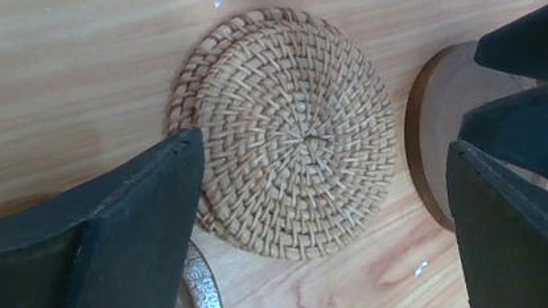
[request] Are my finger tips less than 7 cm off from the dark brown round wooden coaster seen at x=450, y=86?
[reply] no
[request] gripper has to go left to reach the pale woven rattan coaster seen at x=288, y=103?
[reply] yes
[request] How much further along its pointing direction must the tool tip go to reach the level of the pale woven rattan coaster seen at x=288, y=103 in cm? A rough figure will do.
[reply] around 5 cm
